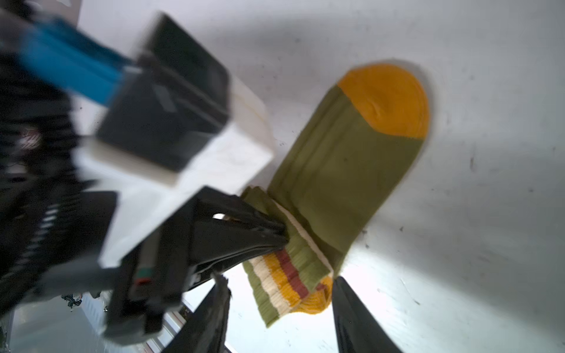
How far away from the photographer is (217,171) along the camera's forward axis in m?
0.065

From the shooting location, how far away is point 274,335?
0.604 ft

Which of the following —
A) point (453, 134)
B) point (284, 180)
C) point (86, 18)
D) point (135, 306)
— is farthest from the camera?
point (86, 18)

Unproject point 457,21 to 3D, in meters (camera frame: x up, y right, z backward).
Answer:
(0.096, 0.119, -0.133)

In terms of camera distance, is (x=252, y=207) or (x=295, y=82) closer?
(x=252, y=207)

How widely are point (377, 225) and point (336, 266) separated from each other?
44 millimetres

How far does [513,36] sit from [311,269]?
0.187 metres

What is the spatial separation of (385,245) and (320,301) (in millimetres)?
63

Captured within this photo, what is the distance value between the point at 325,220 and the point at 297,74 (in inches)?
4.97

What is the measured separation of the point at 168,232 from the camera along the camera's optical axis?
100mm

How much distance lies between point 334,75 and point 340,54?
1.6 cm

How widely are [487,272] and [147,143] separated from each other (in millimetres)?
188

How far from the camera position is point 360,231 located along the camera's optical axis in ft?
0.506

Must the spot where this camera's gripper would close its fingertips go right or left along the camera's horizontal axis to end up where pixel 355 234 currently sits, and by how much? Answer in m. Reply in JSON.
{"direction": "right", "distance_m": 0.058}

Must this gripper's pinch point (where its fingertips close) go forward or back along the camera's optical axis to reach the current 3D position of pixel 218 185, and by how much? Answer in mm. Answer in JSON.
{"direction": "back", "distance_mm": 24}

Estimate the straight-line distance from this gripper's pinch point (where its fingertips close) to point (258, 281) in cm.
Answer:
6.7

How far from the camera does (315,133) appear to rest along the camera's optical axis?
16.7cm

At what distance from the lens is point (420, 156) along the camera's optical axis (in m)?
0.139

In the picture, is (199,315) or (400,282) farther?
(400,282)

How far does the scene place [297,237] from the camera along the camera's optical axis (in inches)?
6.00

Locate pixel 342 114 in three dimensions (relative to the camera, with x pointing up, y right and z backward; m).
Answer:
(0.043, 0.048, -0.157)

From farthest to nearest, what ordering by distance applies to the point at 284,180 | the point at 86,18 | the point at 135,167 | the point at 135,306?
the point at 86,18, the point at 284,180, the point at 135,306, the point at 135,167

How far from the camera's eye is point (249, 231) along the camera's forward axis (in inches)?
5.25

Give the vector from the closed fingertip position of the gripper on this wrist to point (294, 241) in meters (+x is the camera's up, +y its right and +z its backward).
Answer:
(0.001, 0.011, -0.058)

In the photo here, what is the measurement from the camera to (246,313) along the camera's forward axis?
19.9 centimetres

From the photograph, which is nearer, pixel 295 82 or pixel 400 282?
pixel 400 282

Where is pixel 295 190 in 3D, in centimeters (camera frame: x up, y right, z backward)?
(-1.4, 1.2, -17.3)
